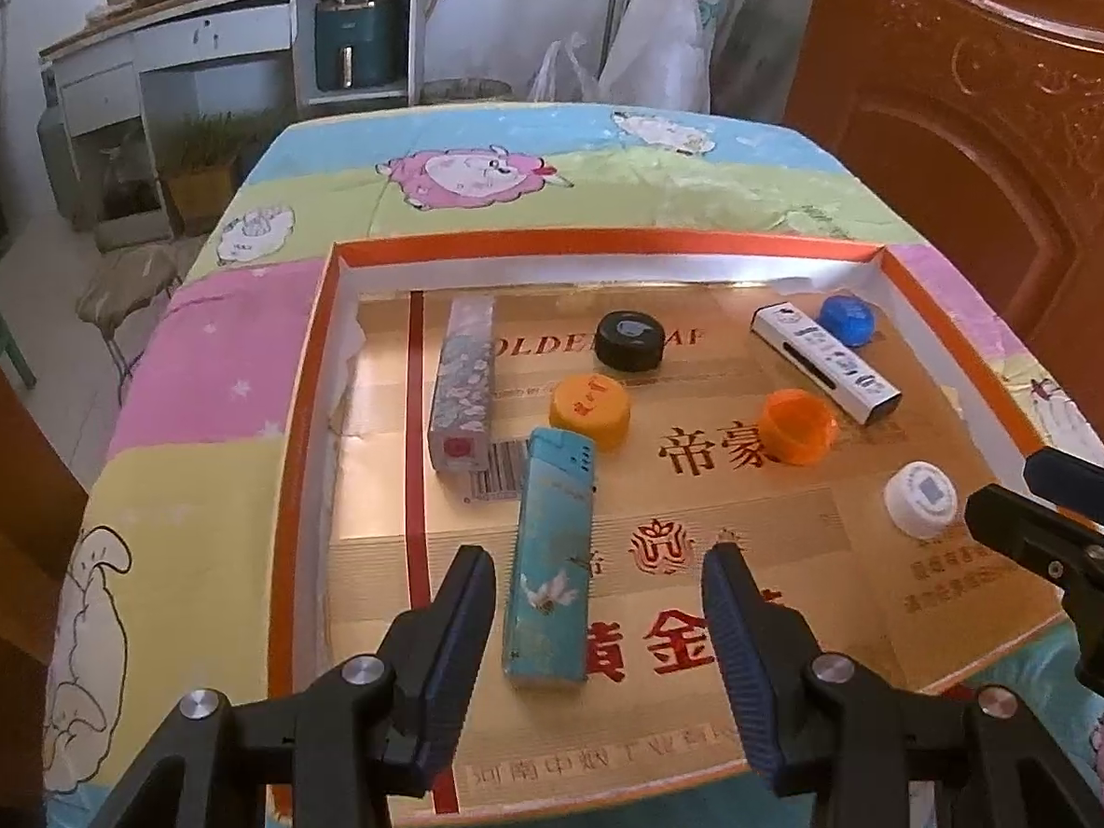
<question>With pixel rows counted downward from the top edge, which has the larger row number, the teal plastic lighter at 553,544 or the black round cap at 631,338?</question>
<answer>The teal plastic lighter</answer>
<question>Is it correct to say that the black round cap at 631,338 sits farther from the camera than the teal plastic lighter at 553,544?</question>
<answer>Yes</answer>
